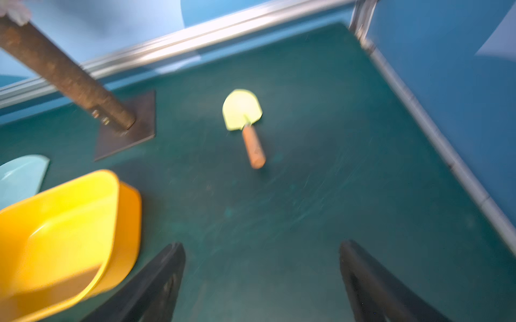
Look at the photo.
- In this picture, how far from the camera is the yellow box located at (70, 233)? In cm, please. Just the number.
= 32.2
- Looking down from my wrist, is the yellow box off to my left?
= yes
